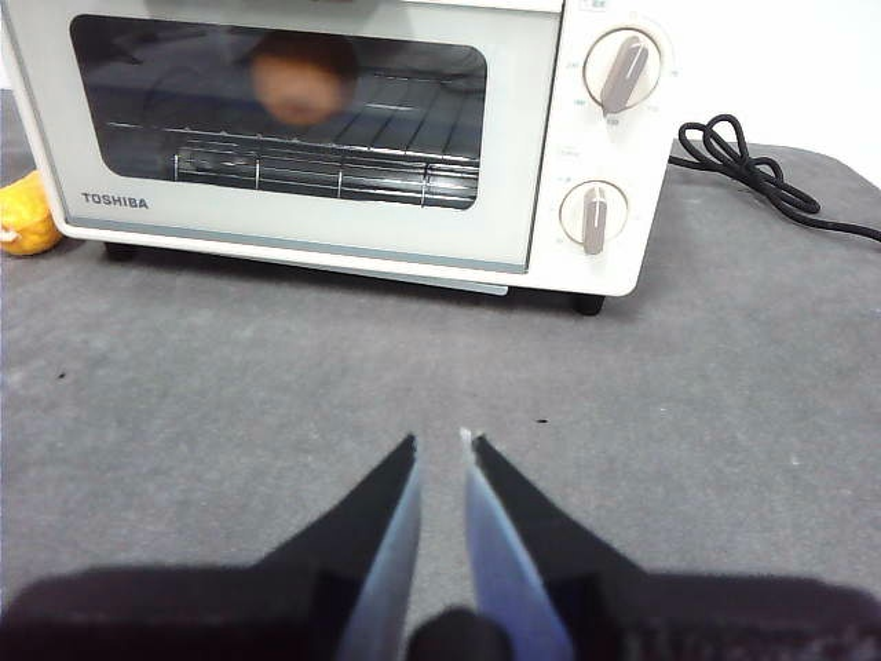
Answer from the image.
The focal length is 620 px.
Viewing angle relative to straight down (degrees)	56
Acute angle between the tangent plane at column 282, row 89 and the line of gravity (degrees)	3
